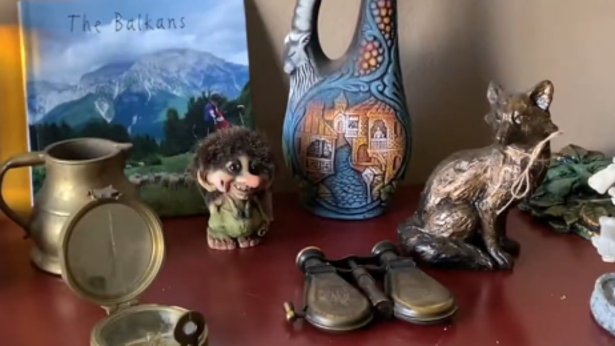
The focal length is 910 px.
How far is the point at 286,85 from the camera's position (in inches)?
40.8

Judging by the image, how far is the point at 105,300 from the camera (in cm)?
73

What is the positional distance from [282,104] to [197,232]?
0.20m

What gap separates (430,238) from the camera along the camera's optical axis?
2.79ft

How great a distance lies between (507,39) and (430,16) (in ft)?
0.33

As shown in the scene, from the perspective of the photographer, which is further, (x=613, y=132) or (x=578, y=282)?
(x=613, y=132)

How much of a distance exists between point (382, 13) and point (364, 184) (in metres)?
0.17

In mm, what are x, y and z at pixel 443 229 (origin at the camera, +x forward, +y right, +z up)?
(849, 124, -51)

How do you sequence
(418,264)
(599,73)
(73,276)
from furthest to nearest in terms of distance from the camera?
(599,73), (418,264), (73,276)

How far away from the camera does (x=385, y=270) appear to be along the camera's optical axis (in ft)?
2.68

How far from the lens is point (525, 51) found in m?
1.09

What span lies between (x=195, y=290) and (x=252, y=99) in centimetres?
29

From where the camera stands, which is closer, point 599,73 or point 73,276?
point 73,276

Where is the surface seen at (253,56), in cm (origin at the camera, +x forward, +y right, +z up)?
(102, -6, 13)

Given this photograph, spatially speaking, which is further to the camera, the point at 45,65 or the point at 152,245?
the point at 45,65

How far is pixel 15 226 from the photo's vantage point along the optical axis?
3.06 feet

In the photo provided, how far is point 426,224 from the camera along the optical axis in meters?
0.86

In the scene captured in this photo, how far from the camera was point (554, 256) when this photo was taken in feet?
2.94

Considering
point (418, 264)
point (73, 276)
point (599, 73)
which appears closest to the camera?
point (73, 276)

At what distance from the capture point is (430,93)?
3.55 feet

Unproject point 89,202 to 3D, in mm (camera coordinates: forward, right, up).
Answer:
(729, -176, -24)

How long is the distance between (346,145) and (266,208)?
0.10 m

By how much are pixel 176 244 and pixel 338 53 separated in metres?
0.30
